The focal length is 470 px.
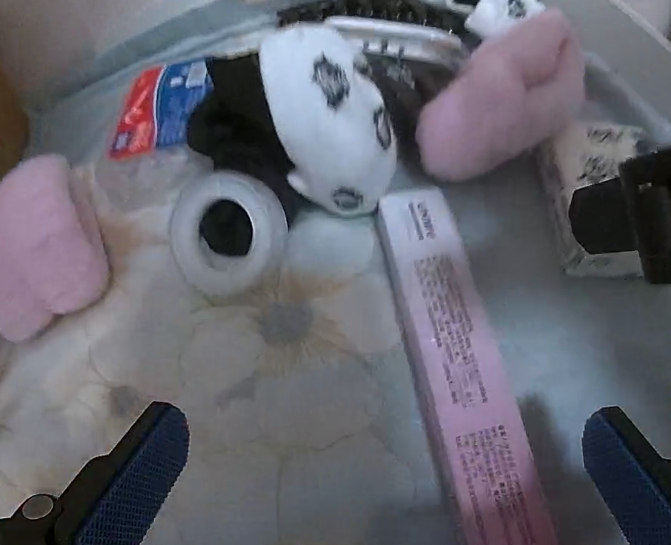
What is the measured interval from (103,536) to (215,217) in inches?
4.88

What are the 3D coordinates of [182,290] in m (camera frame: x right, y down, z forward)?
(-0.060, 0.006, 0.178)

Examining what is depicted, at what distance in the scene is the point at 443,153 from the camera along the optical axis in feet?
0.55

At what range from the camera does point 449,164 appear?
16.8 centimetres

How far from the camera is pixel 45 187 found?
6.17 inches

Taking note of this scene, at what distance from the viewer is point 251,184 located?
0.564 ft

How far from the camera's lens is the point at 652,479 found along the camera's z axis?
0.226 feet

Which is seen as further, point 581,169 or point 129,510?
point 581,169

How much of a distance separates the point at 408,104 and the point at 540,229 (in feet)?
0.24

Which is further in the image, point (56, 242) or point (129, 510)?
point (56, 242)

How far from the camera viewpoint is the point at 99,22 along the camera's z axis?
0.24 meters

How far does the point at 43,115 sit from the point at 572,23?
0.33m

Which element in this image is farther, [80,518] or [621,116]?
[621,116]

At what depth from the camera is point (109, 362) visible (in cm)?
16.7

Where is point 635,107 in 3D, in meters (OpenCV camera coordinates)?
(0.143, -0.084, 0.187)

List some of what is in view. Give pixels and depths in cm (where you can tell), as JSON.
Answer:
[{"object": "pink fluffy sock", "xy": [501, 99], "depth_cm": 16.0}, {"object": "long pink box", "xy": [463, 379]}, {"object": "white tape roll", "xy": [227, 228], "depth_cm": 17.5}, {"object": "panda sock", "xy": [326, 129], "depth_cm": 15.1}]

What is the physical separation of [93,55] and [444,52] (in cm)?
21.5

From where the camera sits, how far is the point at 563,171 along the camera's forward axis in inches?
6.22
